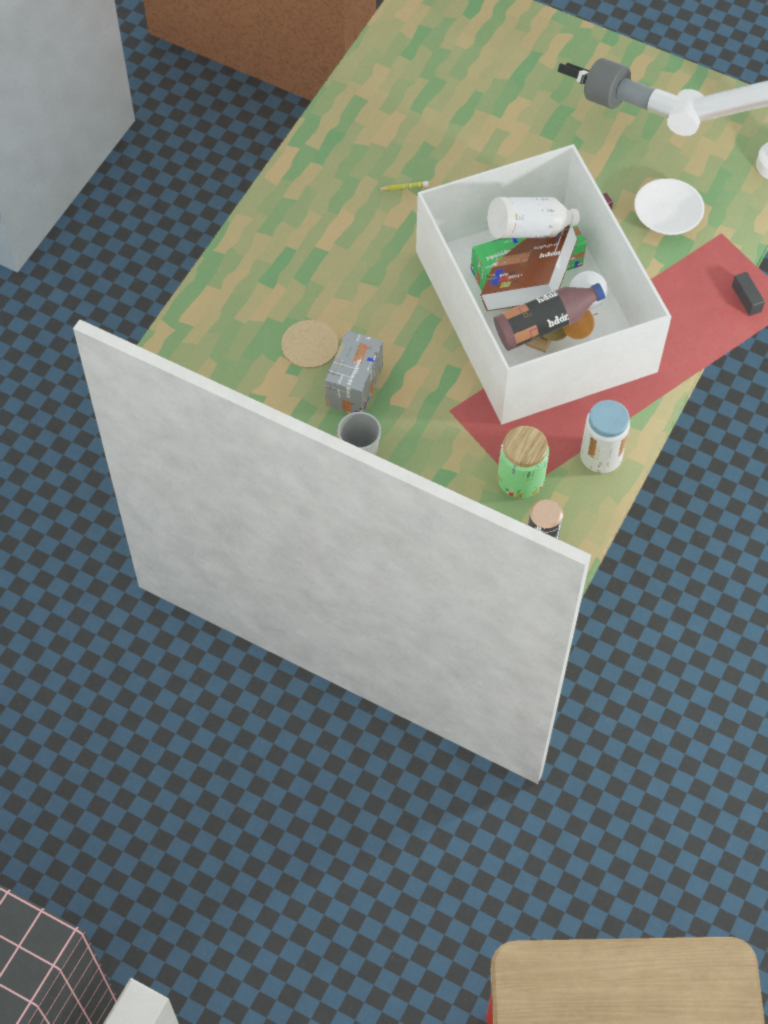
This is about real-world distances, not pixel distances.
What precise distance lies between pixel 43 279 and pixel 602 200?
1.56 meters

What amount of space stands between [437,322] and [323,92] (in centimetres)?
57.9

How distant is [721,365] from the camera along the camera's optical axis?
4.13m

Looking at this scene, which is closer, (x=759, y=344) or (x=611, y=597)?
(x=611, y=597)

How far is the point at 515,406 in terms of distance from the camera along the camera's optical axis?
3154 millimetres

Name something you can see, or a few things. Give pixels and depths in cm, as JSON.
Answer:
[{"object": "bowl", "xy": [669, 206], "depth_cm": 341.6}, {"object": "coaster", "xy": [309, 344], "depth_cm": 326.4}]

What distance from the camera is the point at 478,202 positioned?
3.31m

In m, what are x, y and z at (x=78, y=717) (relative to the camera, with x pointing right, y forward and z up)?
(-0.620, 3.719, -0.417)

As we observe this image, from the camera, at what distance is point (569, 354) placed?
307.2cm

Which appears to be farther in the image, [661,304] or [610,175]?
[610,175]

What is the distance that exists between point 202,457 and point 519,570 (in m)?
0.61

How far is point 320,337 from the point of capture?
3272 mm

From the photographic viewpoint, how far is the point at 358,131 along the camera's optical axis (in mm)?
3505

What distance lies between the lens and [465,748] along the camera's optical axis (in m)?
3.69

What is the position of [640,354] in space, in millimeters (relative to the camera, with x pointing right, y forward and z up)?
(443, 3166, 272)

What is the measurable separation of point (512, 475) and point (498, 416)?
17.3cm

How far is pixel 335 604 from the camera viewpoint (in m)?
3.42

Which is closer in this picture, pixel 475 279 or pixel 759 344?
pixel 475 279
